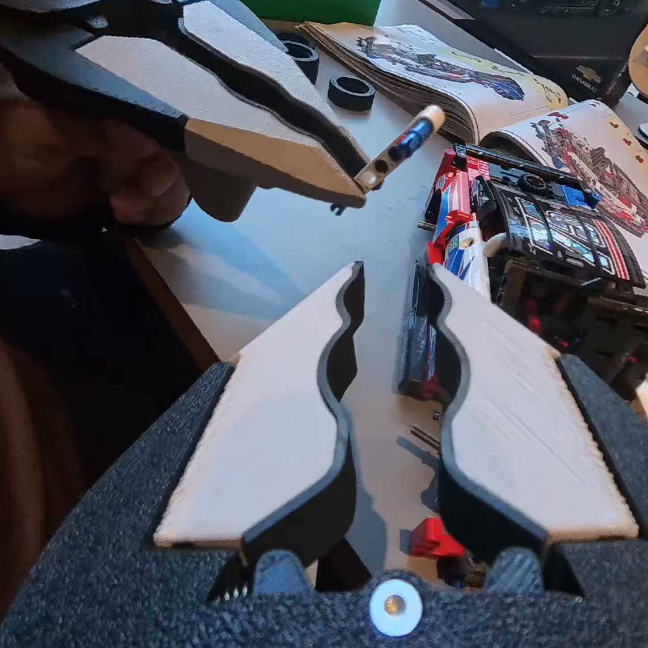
Q: Could you work out the distance between the spot at pixel (x=169, y=238) and the spot at pixel (x=534, y=390)? Use m. Number only.
A: 0.235
Q: Could you estimate how far the spot at pixel (x=147, y=531) is from the camera? Use m. Number only.
A: 0.069
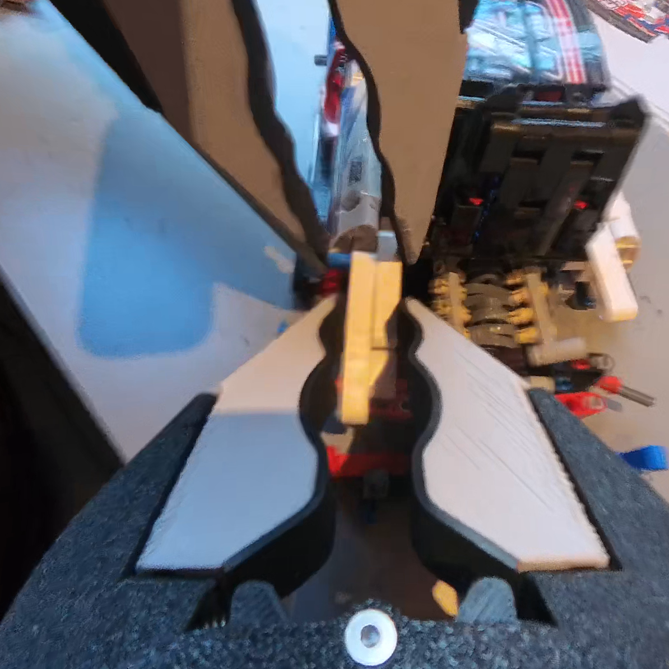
Q: Could you work out the distance between the spot at pixel (x=478, y=232) and the spot at pixel (x=86, y=428)? Use m. Number only.
A: 0.226
Q: Could you estimate how far the spot at pixel (x=216, y=512) is from the camera? Use m. Number only.
A: 0.071
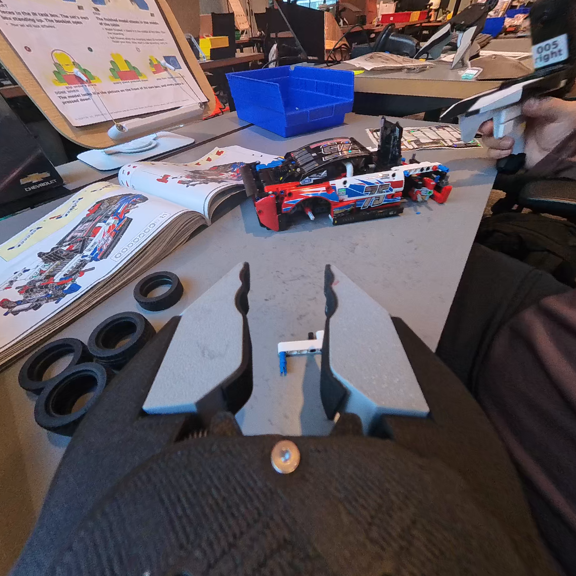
Q: Could you work out the distance between the spot at pixel (x=61, y=185) and the spot at pixel (x=467, y=208)? Use m. Number only.
A: 0.675
Q: Could you estimate how far the spot at pixel (x=61, y=185) is from the camera? Use m. Number only.
A: 0.443
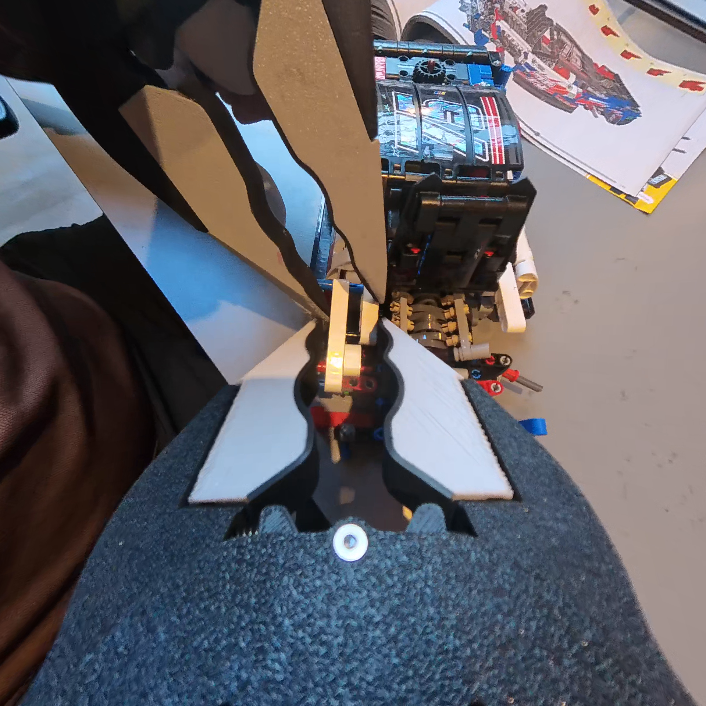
Q: Could you work out the distance between the spot at pixel (x=241, y=394) and the spot at pixel (x=658, y=615)? Use m. Number only.
A: 0.219
Q: Could you estimate how far the spot at pixel (x=658, y=615) is from the camera? Use m. Number only.
A: 0.141
